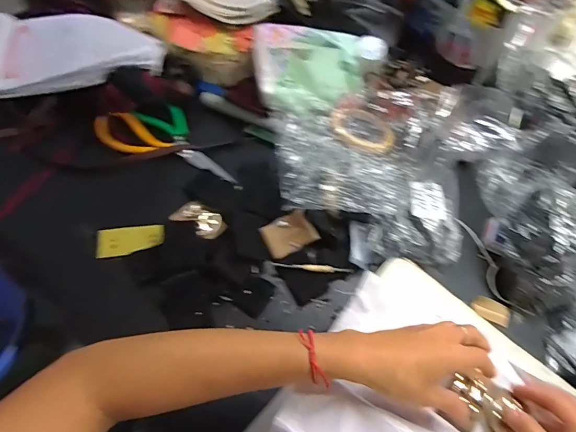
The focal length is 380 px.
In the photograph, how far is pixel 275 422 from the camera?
285 millimetres

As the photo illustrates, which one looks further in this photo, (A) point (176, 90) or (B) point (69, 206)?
(A) point (176, 90)

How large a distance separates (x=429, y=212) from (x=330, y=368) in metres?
0.267

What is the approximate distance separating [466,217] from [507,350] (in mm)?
218

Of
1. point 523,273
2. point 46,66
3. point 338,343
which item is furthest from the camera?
point 46,66

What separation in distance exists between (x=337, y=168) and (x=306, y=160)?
4.0 cm

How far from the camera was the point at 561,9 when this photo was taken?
18.89 inches

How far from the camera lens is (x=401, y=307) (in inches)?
15.54

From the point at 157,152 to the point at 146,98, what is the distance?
66 mm

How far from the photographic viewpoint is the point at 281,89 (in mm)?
539

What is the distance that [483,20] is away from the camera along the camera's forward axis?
0.493 m

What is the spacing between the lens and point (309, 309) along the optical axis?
1.448ft

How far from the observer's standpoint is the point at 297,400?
0.297 m

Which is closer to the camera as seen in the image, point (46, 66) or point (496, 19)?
point (496, 19)

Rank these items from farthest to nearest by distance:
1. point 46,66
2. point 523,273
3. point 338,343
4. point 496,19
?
1. point 46,66
2. point 496,19
3. point 523,273
4. point 338,343

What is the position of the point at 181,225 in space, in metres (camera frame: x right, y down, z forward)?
(-0.122, 0.014, 0.476)

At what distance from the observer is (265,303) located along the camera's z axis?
449 millimetres

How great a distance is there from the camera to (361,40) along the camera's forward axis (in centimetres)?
57.7

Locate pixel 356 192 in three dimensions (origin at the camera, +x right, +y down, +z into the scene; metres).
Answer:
(0.088, -0.029, 0.477)

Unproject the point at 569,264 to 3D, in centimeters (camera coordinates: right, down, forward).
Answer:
(33.6, 5.7, 40.3)

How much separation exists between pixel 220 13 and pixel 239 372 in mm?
541

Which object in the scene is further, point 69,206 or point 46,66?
point 46,66

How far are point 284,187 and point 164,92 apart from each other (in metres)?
0.222
